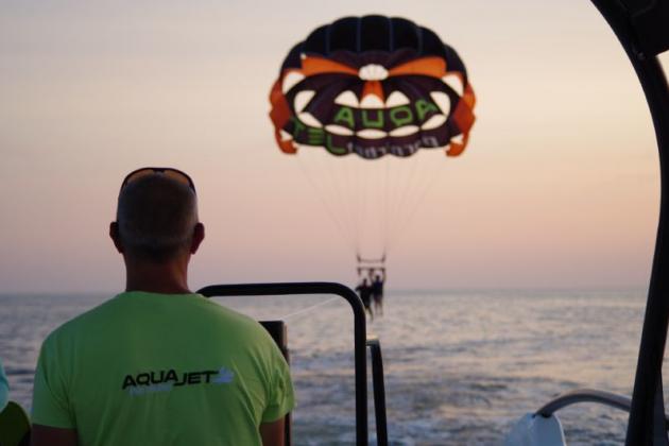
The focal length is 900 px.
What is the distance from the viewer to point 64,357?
166cm

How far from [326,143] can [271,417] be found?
16936mm

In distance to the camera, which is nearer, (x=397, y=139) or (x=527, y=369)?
(x=397, y=139)

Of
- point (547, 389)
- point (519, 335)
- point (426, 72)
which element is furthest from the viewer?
point (519, 335)

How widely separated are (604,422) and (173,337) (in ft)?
44.0

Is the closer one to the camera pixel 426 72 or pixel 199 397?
pixel 199 397

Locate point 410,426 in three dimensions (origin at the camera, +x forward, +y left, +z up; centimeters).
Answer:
(1555, -131, -350)

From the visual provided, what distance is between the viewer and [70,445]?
1.69m

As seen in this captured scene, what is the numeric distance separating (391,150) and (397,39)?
2.95 metres

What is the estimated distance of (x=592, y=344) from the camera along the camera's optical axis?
36.2 meters

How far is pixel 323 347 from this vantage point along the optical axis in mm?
33781

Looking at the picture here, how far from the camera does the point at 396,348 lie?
116 ft

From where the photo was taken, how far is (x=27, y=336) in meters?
42.1

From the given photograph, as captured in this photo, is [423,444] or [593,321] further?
[593,321]

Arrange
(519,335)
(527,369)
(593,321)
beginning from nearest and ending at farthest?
(527,369) < (519,335) < (593,321)

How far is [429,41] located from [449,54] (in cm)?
54

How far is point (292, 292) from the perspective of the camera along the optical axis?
9.02 feet

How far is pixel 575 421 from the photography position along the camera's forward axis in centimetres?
1401

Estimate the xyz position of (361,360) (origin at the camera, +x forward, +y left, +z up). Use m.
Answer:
(2.56, -0.08, -0.39)

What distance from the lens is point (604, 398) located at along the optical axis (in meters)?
3.05

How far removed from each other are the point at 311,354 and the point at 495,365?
655 cm

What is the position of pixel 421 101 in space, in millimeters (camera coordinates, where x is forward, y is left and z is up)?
(17031, -1629, 2289)

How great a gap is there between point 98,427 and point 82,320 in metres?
0.20
